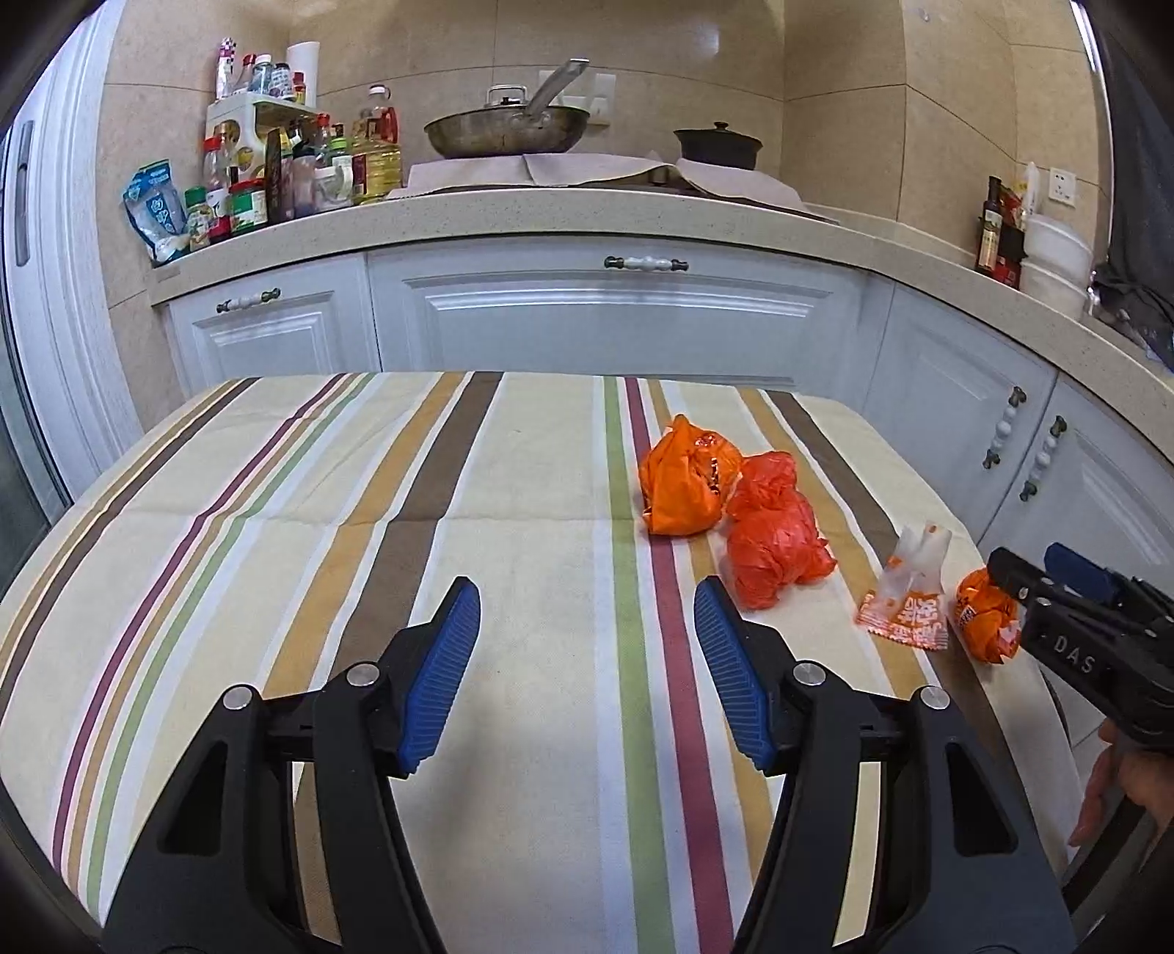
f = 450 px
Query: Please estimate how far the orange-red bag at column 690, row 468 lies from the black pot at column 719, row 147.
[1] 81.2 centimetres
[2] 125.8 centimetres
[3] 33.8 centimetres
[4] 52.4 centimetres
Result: [1]
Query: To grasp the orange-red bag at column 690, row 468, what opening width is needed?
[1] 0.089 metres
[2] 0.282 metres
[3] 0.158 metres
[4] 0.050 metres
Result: [4]
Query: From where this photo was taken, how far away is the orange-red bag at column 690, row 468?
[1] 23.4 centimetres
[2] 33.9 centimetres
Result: [1]
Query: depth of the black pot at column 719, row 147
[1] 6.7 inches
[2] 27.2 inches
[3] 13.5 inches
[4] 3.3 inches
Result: [2]
